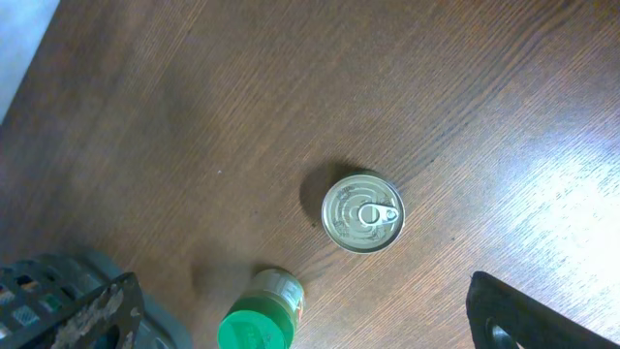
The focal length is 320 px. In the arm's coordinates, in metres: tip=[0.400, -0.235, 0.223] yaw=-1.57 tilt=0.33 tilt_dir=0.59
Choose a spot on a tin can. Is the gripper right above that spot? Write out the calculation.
Tin can: pixel (362, 212)
Going straight down, the gripper lands at: (349, 179)
Offset right in the image ≈ 0.013 m
Offset up in the image ≈ -0.031 m
Image right, in the arm's axes = (cos(yaw), sin(yaw)) = (cos(-1.57), sin(-1.57)) = (0.001, -1.000)
Image up, in the arm's axes = (-sin(yaw), cos(yaw)) = (1.000, 0.001)
Move = offset right · image right + offset up · image up = 0.013 · (0.001, -1.000) + (-0.031) · (1.000, 0.001) = (-0.031, -0.013) m
New position = tip + move = (0.400, -0.235) + (-0.031, -0.013) = (0.369, -0.248) m
Length of the move = √((-0.031)² + (-0.013)²) = 0.034 m
Lined up (within 0.02 m)? 0.034 ≥ 0.02, so no
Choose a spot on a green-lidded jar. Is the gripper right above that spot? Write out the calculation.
Green-lidded jar: pixel (259, 324)
Going straight down, the gripper lands at: (349, 179)
Offset right in the image ≈ -0.072 m
Offset up in the image ≈ -0.123 m
Image right, in the arm's axes = (cos(yaw), sin(yaw)) = (cos(-1.57), sin(-1.57)) = (0.001, -1.000)
Image up, in the arm's axes = (-sin(yaw), cos(yaw)) = (1.000, 0.001)
Move = offset right · image right + offset up · image up = -0.072 · (0.001, -1.000) + (-0.123) · (1.000, 0.001) = (-0.123, 0.072) m
New position = tip + move = (0.400, -0.235) + (-0.123, 0.072) = (0.277, -0.163) m
Length of the move = √((-0.123)² + 0.072²) = 0.143 m
Lined up (within 0.02 m)? 0.143 ≥ 0.02, so no
